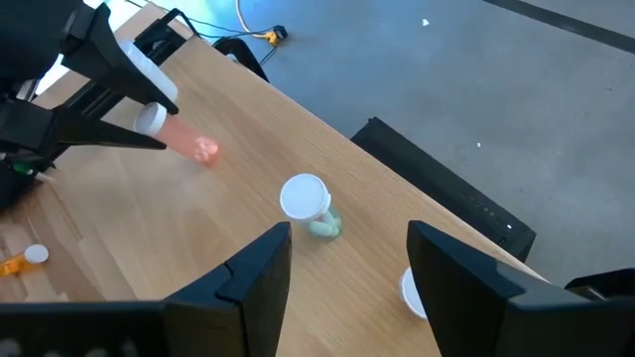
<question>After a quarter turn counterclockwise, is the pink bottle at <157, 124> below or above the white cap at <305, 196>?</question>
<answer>Below.</answer>
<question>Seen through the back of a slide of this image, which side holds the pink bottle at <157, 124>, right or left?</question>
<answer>Right.</answer>
